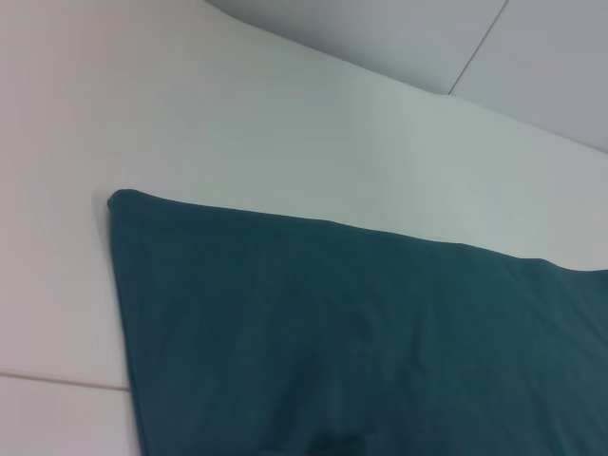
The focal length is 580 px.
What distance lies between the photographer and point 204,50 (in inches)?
24.82

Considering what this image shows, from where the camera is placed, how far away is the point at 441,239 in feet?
1.755

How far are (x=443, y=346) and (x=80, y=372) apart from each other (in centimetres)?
24.9

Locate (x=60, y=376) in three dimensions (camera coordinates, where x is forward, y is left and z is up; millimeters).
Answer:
(283, 115, -70)

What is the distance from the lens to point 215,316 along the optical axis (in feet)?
1.146

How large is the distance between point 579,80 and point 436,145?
333 mm

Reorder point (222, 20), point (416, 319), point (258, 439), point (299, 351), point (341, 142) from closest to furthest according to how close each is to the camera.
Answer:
point (258, 439) → point (299, 351) → point (416, 319) → point (341, 142) → point (222, 20)

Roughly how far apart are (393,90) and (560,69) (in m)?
0.272

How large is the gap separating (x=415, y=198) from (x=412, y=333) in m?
0.198

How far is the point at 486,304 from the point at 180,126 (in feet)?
0.976

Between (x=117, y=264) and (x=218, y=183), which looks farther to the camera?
(x=218, y=183)

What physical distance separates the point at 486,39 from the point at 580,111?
0.726 feet

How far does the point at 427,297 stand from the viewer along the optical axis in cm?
45.4

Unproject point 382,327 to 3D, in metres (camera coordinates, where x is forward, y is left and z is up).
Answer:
(0.406, -0.059, -0.067)

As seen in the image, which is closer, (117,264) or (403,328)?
(117,264)

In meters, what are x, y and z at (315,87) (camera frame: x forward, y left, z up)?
(0.683, -0.021, 0.169)

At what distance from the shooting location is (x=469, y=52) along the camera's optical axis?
825 millimetres

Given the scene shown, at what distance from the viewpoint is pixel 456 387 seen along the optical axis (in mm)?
392

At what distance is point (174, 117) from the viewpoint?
50.4cm

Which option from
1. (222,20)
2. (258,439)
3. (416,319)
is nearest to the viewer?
(258,439)

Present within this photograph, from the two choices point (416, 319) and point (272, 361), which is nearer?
point (272, 361)

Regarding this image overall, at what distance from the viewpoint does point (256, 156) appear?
0.512 metres

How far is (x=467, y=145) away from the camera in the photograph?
742mm
